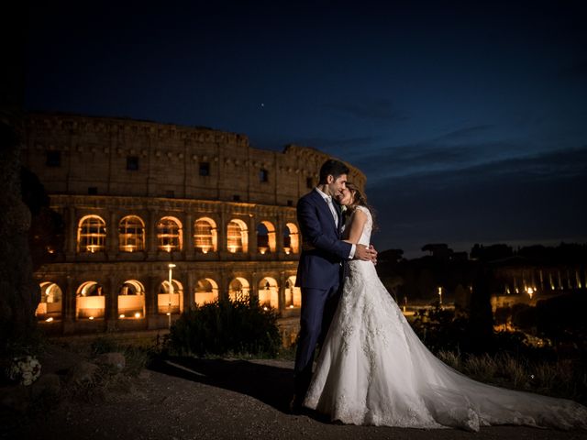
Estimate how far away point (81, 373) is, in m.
4.809
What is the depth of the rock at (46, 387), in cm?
453.5
